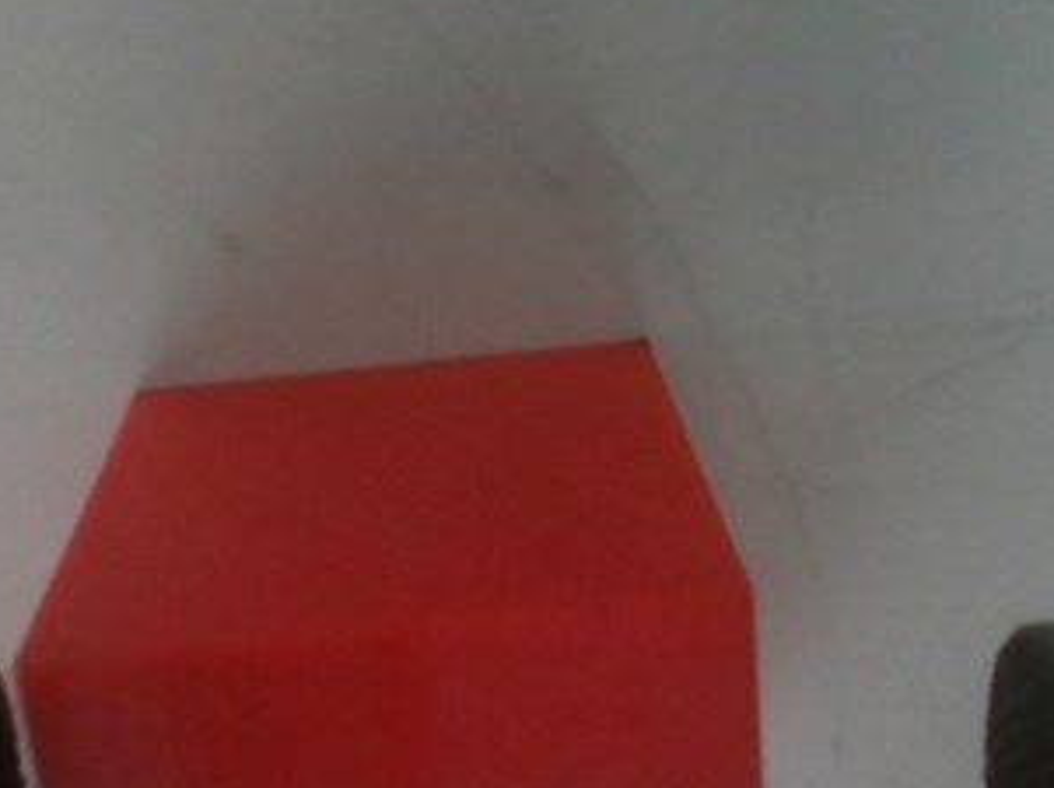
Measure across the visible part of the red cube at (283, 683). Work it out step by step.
True size ≈ 4.9 cm
Opposite edges: (23, 695), (754, 664)
Apparent size = √((754 − 23)² + (695 − 664)²) = 732 px
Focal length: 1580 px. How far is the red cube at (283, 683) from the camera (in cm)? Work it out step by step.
Distance = focal length × true size / apparent size = 1580 × 4.9 / 732 = 10.6 cm
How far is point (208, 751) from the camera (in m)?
0.11
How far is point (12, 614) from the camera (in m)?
0.16
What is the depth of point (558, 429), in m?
0.14
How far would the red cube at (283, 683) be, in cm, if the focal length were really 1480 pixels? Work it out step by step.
Distance = focal length × true size / apparent size = 1480 × 4.9 / 732 = 9.9 cm
